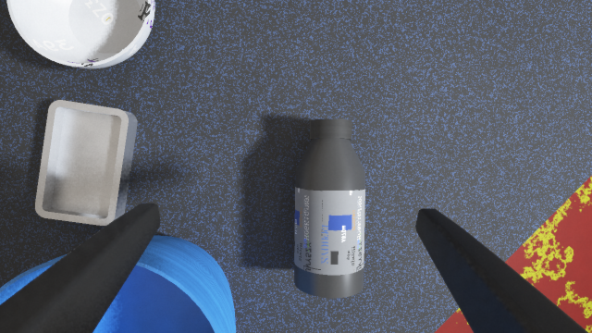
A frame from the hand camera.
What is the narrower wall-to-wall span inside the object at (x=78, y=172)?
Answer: Approximately 4.6 cm
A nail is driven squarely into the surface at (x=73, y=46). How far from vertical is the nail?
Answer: Approximately 44 deg
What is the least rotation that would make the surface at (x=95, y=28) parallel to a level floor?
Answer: Approximately 0 deg
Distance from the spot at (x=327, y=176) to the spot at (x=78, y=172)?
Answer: Approximately 18.7 cm
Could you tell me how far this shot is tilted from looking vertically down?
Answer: Approximately 4 deg
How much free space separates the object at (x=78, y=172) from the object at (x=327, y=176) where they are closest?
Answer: Approximately 12.6 cm
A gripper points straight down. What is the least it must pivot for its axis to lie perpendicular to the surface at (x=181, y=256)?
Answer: Approximately 84 deg
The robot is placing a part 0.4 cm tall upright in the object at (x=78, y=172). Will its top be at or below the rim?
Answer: Yes
